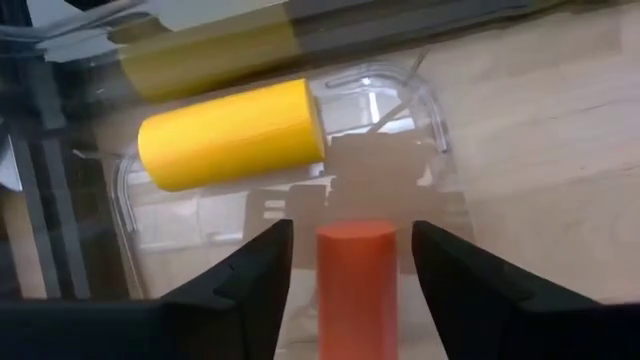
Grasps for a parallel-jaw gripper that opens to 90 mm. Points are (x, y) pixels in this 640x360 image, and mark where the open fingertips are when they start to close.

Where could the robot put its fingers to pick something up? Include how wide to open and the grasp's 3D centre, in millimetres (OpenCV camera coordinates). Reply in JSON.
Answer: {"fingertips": [[235, 75], [262, 205]], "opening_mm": 49, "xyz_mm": [-27, -15, 119]}

